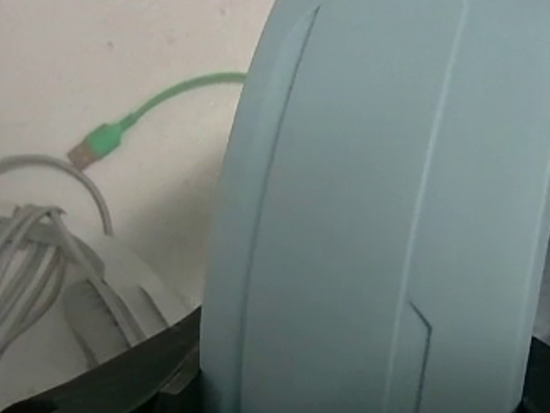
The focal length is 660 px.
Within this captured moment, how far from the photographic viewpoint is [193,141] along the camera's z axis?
15.98 inches

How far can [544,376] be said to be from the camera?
0.261ft

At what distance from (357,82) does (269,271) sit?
2.6 centimetres

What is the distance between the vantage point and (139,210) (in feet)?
1.324

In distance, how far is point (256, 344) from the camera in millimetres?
83

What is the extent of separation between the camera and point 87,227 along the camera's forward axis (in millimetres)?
372

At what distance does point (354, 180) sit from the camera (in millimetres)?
79

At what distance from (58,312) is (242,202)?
336 mm

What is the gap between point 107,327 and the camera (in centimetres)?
31.5

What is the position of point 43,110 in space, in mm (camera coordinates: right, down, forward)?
(-130, -54, 400)

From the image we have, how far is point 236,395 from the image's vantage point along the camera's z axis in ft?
0.285

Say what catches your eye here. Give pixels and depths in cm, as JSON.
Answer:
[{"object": "wide headband", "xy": [393, 224], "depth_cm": 7.5}]

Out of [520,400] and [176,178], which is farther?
[176,178]

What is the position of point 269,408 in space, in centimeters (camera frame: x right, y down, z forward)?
(-0.1, 2.5, 8.4)

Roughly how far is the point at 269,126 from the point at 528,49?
34mm

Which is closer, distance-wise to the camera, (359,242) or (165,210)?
(359,242)

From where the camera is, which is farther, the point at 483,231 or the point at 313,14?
the point at 313,14

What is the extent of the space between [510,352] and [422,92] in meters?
0.032
